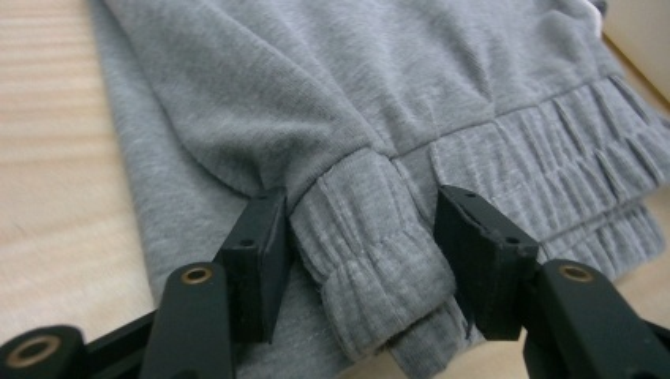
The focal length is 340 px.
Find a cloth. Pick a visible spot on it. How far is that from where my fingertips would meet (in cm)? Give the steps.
Where the fingertips would meet: pixel (364, 212), depth ≈ 11.4 cm
Cloth: pixel (359, 101), depth ≈ 10.4 cm
Forward = object depth − fingertip depth = 10.4 − 11.4 = -1.0 cm
Right of the fingertips ≈ -0.2 cm
Down from the fingertips ≈ -3.4 cm
Straight-line distance = √(forward² + right² + down²) = √((-1.0)² + (-0.2)² + (-3.4)²) = 3.5 cm
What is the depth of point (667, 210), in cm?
17.0
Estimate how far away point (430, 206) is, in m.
0.096
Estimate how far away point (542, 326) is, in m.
0.063
